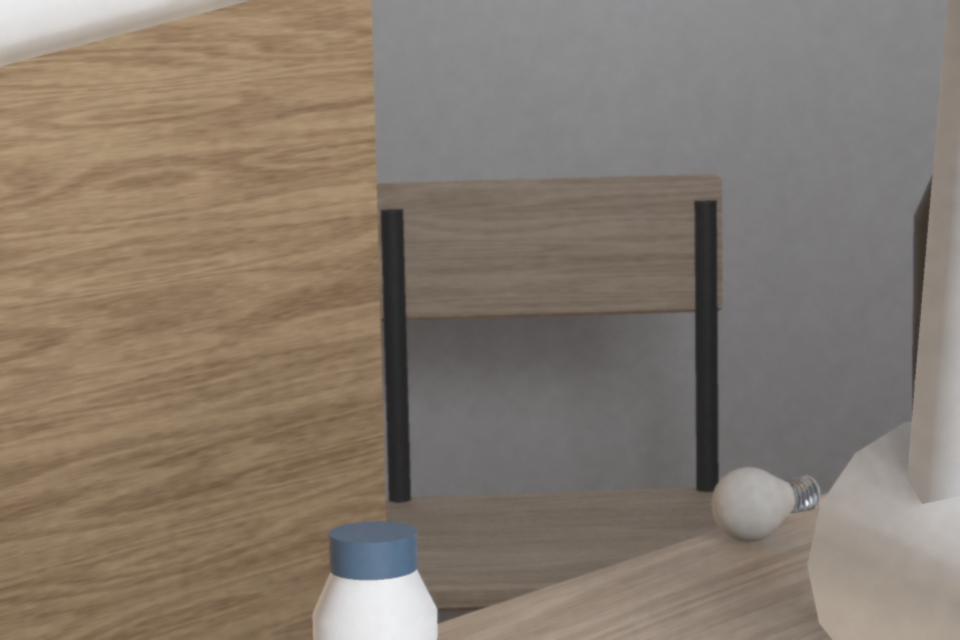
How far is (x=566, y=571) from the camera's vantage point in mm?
2827

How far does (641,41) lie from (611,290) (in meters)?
0.654

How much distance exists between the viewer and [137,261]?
139.9 centimetres

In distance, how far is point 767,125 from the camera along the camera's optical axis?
3711 mm

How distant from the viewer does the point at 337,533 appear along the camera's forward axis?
34.65 inches

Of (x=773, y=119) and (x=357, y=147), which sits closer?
(x=357, y=147)

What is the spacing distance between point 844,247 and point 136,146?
8.078ft

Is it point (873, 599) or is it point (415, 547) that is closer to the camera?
point (873, 599)

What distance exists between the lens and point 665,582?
3.785ft

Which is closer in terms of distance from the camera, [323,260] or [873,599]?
[873,599]

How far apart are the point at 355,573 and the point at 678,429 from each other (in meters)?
2.929

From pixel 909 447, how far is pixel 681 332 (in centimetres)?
303.6

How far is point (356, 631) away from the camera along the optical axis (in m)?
0.866

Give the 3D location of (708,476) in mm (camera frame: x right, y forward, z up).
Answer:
(281, 3172, -192)

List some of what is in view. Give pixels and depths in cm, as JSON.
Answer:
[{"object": "bulb", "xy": [760, 502], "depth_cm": 120.4}]

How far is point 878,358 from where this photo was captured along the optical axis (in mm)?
3777

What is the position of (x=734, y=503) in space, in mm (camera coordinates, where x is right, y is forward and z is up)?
(119, 1205, -86)

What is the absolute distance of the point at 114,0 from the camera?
55.2cm
